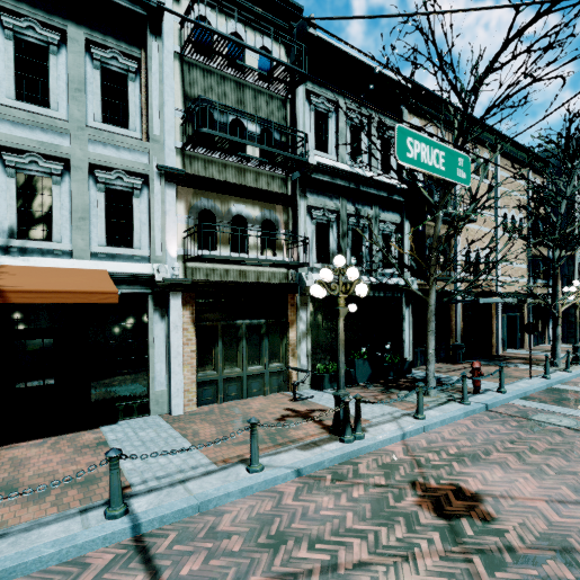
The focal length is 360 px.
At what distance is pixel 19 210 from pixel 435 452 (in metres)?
9.75

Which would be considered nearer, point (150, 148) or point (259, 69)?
point (150, 148)

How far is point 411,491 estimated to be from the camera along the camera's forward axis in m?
5.09

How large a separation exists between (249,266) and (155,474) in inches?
255

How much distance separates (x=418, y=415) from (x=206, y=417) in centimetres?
507

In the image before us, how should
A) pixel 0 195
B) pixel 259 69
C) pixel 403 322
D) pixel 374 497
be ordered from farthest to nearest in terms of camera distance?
pixel 403 322 → pixel 259 69 → pixel 0 195 → pixel 374 497

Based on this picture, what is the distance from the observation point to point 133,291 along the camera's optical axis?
891 centimetres

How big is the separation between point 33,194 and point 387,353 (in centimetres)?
1184

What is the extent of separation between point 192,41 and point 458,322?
1485cm

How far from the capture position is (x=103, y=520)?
4.48 metres

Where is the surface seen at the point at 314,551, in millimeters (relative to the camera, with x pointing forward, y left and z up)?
(3899, -287, -2970)

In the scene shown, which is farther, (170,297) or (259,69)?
(259,69)

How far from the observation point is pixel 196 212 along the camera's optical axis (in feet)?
33.3

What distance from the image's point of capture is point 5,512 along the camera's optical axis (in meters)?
4.83

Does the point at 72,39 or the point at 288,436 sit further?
the point at 72,39

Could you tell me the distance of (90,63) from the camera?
926 centimetres

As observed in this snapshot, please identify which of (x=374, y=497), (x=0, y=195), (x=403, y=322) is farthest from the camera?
(x=403, y=322)

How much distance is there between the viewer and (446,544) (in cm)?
389

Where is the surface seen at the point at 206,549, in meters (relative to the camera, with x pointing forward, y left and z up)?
(4.04, 0.95, -2.99)

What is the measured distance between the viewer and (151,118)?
9.45 m

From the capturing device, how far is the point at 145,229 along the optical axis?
30.8ft

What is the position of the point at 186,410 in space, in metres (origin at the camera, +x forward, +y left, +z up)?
(9.36, 2.66, -3.15)

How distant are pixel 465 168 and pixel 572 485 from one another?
16.7ft
